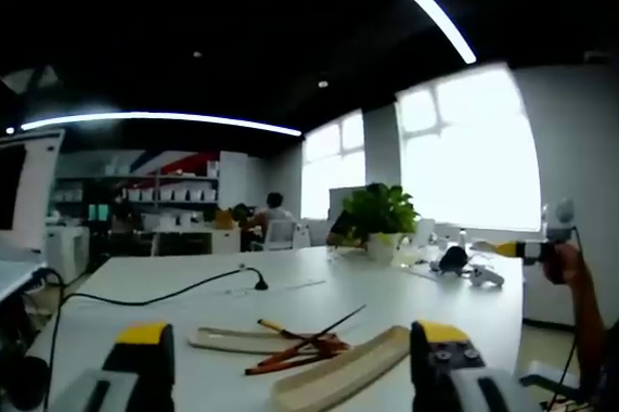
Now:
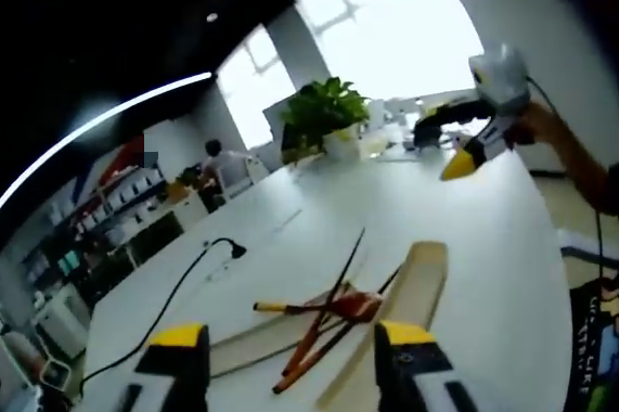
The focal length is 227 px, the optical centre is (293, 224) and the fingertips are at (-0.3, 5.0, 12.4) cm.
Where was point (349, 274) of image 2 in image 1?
[337, 329]
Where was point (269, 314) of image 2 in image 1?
[267, 330]
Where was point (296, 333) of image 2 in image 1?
[281, 347]
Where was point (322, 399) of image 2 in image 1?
[281, 385]
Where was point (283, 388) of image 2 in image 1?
[254, 373]
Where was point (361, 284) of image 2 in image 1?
[343, 339]
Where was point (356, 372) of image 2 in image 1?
[315, 381]
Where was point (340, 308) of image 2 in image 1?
[323, 345]
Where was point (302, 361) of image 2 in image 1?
[277, 363]
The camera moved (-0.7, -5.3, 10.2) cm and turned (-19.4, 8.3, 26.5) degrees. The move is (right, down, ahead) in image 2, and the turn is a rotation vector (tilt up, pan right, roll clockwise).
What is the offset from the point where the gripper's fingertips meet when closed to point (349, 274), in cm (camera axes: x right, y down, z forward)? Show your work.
Match in image 1: (337, 329)
Lens distortion: too large to triangulate
Depth by eye: about 30.8 cm
Right of the camera: about 7.8 cm
Down from the camera: about 7.1 cm
From the fingertips = (right, down, depth) - fingertips = (7.8, 7.1, 30.8) - (-0.3, 5.0, 12.4) = (8.1, 2.1, 18.4) cm
Would closing now pinch that exact spot? no
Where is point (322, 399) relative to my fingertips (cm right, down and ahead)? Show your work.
Match in image 1: (281, 385)
Lens distortion: too large to triangulate
Depth by eye: about 15.2 cm
Right of the camera: about 2.5 cm
Down from the camera: about 15.1 cm
From the fingertips = (right, down, depth) - fingertips = (2.5, 15.1, 15.2) - (-0.3, 5.0, 12.4) = (2.8, 10.1, 2.8) cm
Would closing now pinch that exact spot? no
